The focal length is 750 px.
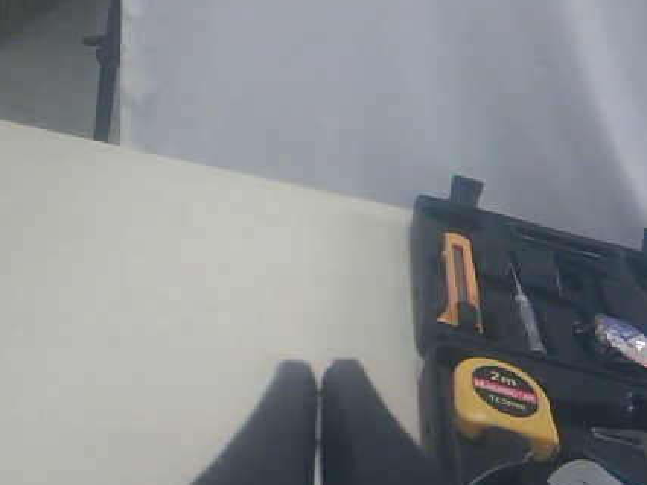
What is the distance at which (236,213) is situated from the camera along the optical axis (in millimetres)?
592

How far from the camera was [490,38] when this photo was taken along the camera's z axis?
64.6 centimetres

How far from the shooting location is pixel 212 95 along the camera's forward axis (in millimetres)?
685

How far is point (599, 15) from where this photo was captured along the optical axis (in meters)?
0.63

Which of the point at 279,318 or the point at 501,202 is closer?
the point at 279,318

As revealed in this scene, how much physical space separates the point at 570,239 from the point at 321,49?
0.27 m

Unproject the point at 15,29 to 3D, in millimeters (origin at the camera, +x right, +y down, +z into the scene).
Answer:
(-953, -661, 2331)

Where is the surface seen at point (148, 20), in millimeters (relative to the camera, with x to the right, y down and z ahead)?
(-154, -195, 658)

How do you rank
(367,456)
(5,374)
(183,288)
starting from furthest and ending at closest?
(183,288) → (5,374) → (367,456)

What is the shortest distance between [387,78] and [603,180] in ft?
0.73

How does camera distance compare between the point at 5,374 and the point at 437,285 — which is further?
the point at 437,285

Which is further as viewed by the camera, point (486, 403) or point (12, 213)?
point (12, 213)

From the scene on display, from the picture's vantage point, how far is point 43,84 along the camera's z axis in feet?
6.90

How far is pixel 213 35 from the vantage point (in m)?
0.66

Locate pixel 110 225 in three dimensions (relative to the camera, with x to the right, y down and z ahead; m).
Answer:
(-0.151, -0.012, 0.533)

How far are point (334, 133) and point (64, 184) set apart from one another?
0.25m

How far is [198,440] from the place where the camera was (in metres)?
0.39

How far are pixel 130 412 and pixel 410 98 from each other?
1.301 feet

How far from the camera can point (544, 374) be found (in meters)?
0.45

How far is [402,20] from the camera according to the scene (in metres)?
0.64

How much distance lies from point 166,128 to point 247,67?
0.10 m

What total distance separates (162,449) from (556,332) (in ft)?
0.89

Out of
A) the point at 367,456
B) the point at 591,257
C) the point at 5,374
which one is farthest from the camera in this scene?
the point at 591,257
